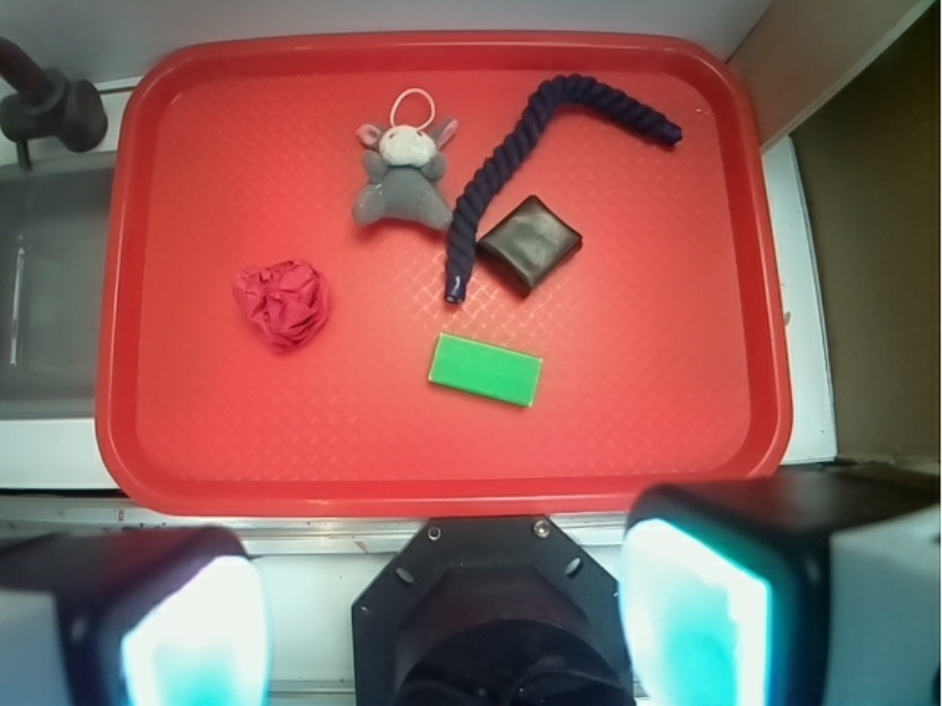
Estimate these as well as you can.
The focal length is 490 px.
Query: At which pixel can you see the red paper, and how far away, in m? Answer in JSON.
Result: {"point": [284, 303], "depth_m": 0.259}
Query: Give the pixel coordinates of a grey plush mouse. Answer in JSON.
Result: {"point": [402, 174]}
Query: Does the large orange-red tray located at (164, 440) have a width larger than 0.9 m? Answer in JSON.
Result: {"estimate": false}
